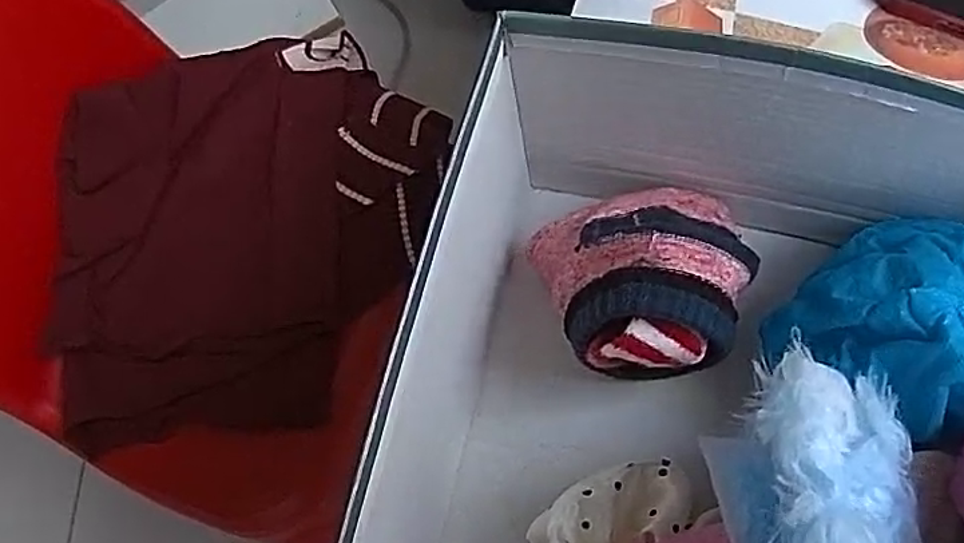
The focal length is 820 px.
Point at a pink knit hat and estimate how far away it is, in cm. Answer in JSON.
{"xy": [649, 285], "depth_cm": 22.8}
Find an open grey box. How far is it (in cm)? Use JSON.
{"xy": [809, 104], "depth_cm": 21.7}
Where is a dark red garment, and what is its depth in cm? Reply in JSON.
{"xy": [221, 245], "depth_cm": 55.8}
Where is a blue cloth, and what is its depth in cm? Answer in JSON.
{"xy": [916, 312], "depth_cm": 20.6}
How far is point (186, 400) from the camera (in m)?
0.543
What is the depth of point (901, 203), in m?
0.250
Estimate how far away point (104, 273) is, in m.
0.557
